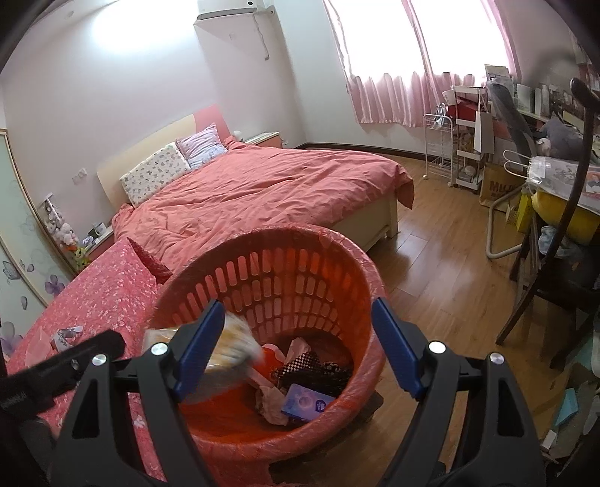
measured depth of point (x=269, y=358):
37.4 cm
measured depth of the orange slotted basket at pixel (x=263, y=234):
30.5 cm
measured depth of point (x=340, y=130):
251.3 cm
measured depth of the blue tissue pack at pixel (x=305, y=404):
29.5 cm
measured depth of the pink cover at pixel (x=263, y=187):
112.7 cm
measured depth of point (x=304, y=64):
220.1 cm
